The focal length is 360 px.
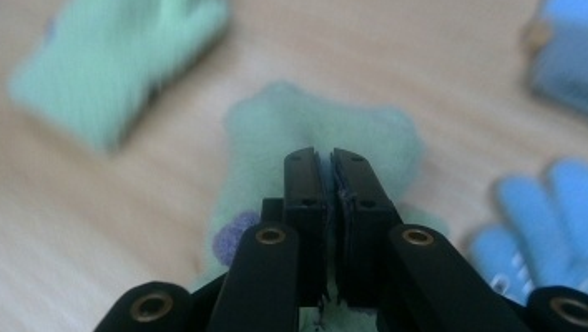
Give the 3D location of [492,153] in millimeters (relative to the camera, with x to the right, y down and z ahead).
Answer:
(85, -5, 155)

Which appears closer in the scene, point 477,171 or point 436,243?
point 436,243

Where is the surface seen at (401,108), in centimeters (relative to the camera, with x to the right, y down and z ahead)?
(4.8, -2.6, 16.4)

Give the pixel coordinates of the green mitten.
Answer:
[268,131]

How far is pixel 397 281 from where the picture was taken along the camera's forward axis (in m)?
0.064

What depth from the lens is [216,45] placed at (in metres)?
0.177

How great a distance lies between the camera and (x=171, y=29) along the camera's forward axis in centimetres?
15.8

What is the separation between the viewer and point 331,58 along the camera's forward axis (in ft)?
0.572

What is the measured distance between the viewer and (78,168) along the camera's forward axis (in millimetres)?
152

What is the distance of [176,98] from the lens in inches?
6.51

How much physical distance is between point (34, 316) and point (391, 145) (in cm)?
14.7

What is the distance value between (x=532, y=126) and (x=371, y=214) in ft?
0.416

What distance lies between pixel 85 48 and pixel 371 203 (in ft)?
0.473

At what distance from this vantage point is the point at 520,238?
0.134 metres

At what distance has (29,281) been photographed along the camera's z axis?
134 mm

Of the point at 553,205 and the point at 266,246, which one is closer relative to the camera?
the point at 266,246

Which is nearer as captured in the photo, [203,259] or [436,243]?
[436,243]

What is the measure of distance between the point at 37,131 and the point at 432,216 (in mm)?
174
